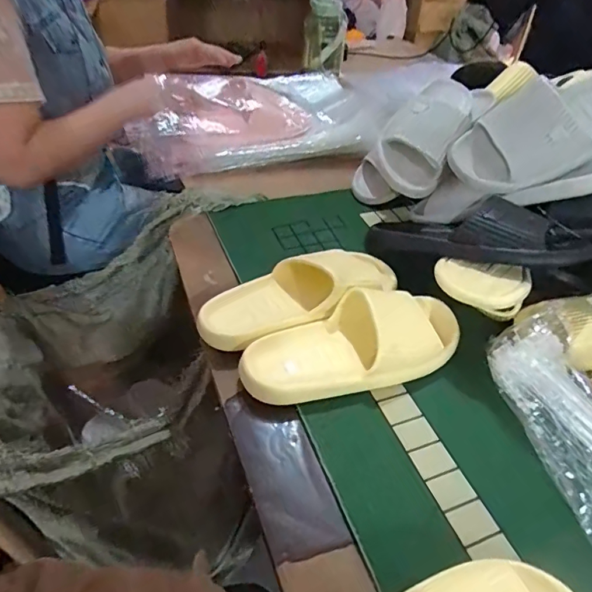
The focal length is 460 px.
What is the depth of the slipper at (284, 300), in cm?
56.0
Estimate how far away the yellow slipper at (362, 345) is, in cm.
51.5
